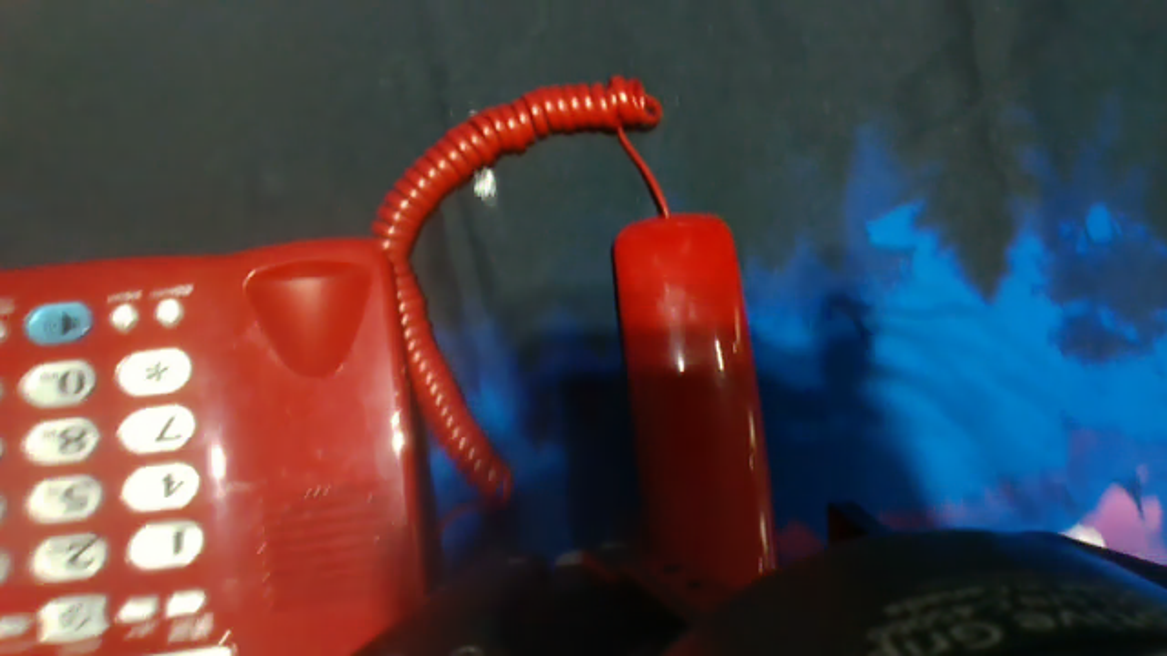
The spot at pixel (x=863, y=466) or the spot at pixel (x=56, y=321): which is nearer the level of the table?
the spot at pixel (x=863, y=466)

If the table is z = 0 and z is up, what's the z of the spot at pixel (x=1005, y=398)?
roughly 0 centimeters

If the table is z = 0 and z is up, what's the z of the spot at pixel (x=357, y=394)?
roughly 3 centimeters

